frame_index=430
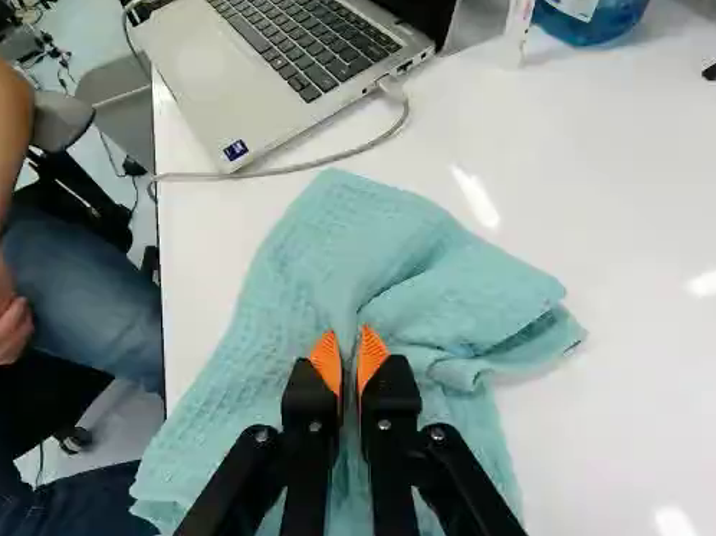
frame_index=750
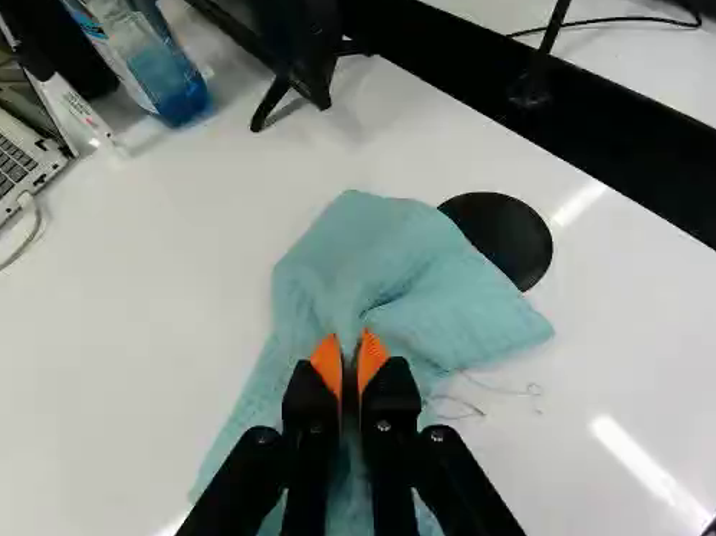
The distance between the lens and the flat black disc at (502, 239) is 25.0 cm.
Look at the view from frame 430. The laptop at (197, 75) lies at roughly 35.5 cm from the camera.
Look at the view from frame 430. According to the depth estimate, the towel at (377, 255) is 20.6 cm from the camera.
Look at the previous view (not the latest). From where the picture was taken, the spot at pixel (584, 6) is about 28.1 cm away.
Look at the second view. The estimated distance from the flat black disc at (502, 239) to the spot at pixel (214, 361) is 22.2 cm.
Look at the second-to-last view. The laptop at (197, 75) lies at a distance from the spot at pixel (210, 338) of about 28.4 cm.
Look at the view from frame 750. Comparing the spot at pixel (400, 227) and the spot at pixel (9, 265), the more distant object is the spot at pixel (9, 265).
